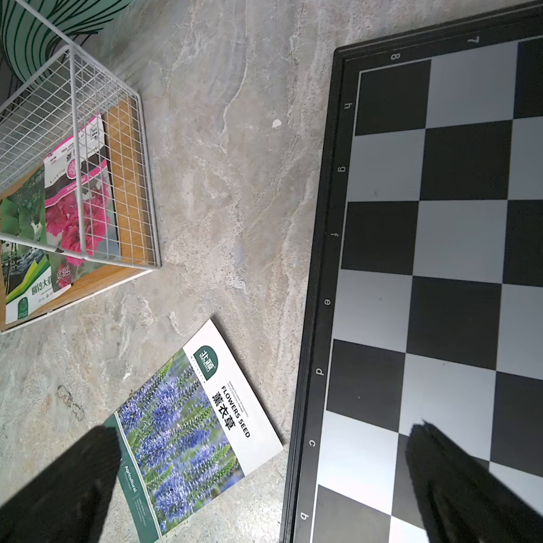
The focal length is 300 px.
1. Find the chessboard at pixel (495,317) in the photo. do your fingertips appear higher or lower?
Lower.
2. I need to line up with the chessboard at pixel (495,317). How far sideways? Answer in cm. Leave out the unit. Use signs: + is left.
-11.9
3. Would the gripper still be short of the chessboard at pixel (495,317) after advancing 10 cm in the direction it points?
No.
